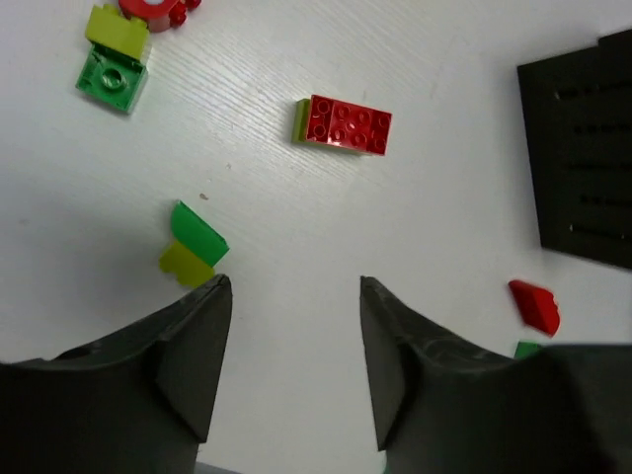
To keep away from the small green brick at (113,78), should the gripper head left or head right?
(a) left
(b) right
(b)
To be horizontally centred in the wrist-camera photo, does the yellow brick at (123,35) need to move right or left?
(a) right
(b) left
(a)
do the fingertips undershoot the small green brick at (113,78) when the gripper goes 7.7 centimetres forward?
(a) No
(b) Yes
(b)
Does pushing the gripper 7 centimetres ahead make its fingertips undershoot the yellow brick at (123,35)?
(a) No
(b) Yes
(b)
